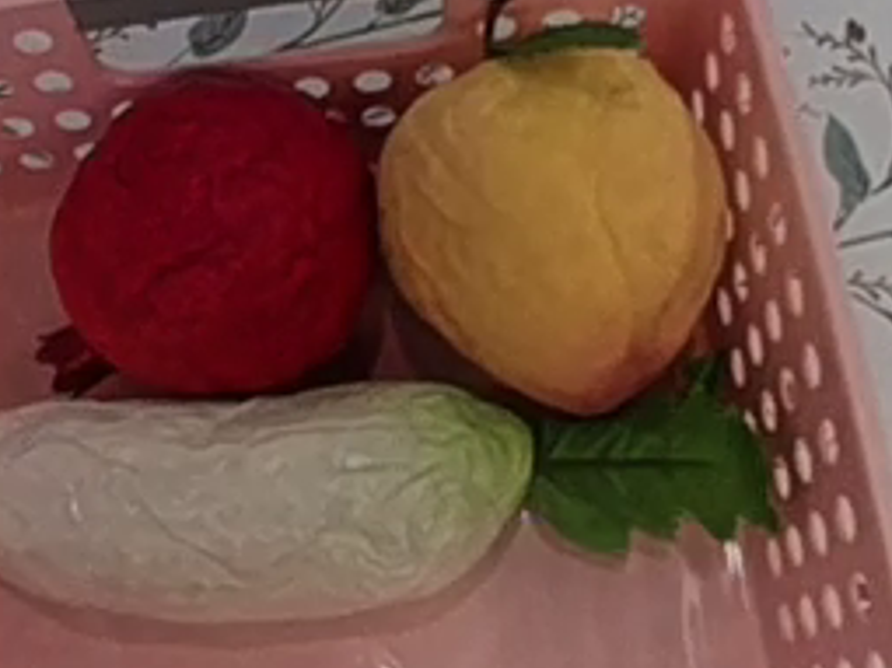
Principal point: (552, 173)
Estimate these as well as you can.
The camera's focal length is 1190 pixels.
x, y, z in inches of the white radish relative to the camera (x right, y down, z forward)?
(-2.5, 2.5, 8.6)
